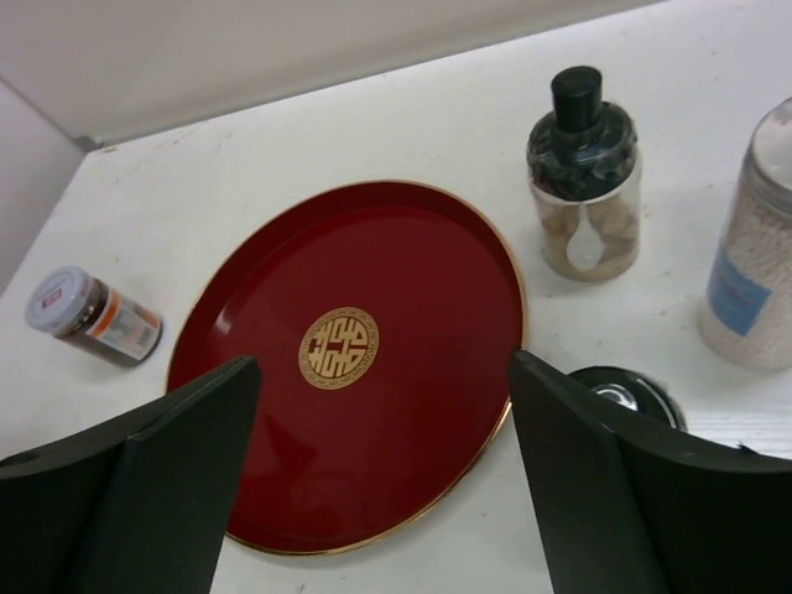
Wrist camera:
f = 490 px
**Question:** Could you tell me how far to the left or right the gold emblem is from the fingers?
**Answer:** About 4.0 cm to the left, I think.

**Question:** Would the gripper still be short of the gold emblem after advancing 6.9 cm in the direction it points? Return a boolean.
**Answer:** True

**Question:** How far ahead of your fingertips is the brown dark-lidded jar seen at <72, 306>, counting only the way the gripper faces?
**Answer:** Close to 17.4 cm.

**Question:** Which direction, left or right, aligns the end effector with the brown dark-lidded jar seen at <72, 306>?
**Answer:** Left, no doubt.

